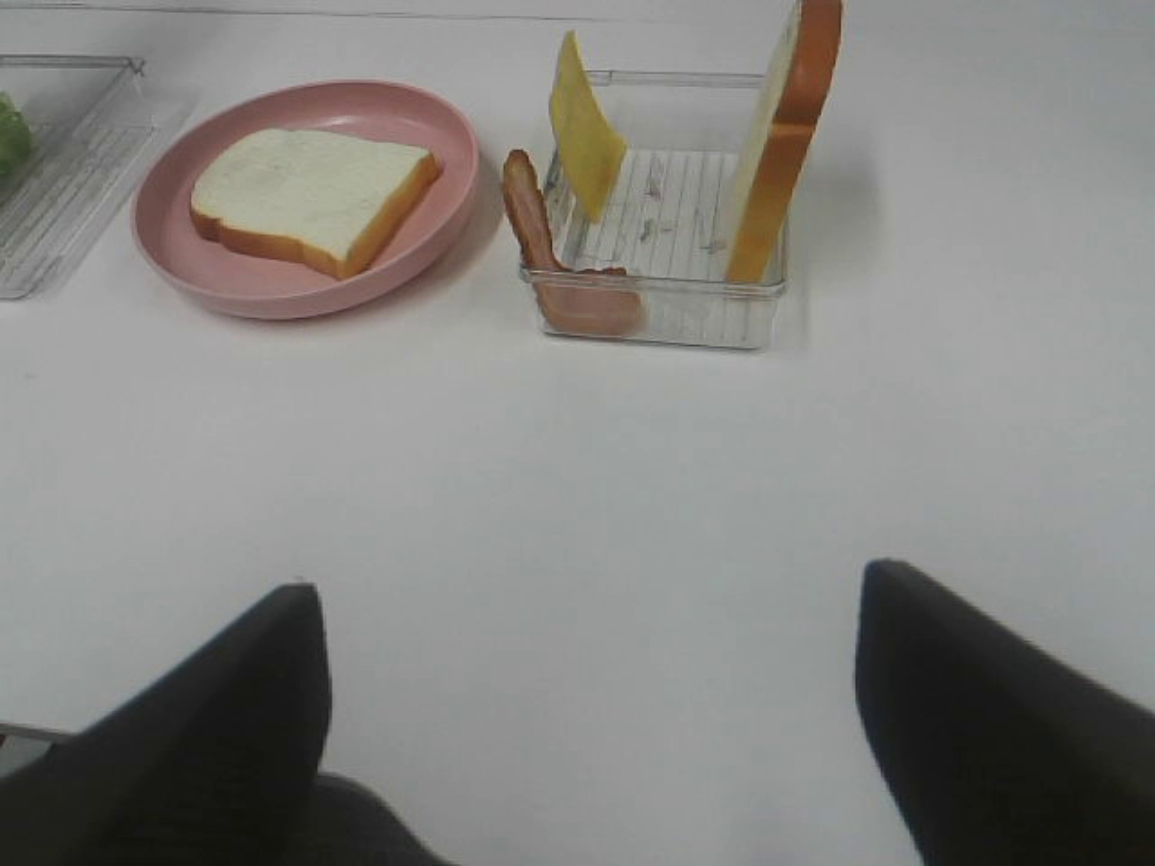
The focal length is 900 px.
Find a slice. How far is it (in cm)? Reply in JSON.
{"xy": [314, 197], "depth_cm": 53.1}
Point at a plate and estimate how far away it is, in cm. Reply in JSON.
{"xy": [235, 284], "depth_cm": 51.6}
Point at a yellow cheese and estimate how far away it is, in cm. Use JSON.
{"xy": [591, 152], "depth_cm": 54.1}
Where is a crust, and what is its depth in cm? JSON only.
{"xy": [258, 244], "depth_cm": 52.1}
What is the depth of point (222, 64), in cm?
68.7
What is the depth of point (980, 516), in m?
0.395
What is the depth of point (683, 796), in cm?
32.9
